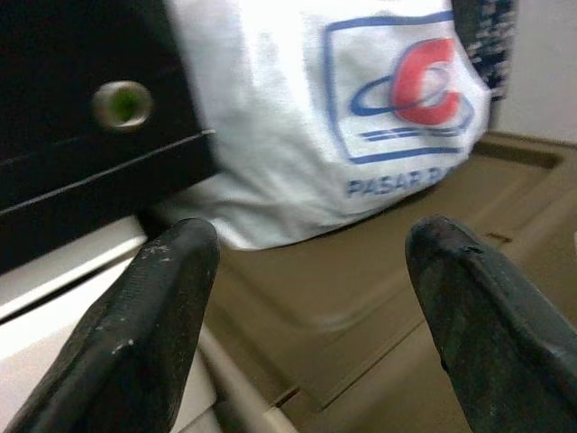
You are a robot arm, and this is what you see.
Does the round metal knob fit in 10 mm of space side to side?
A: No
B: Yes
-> A
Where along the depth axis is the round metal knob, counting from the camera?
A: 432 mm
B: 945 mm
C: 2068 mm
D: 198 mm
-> D
